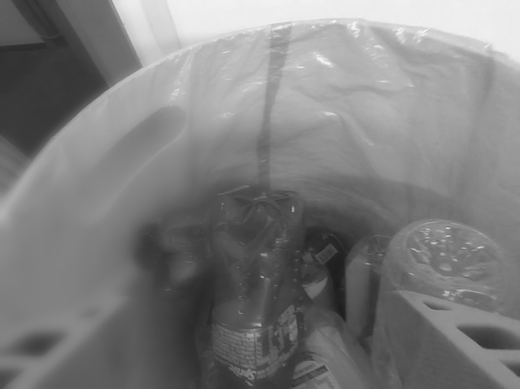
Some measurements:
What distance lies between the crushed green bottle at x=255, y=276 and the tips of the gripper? 76 mm
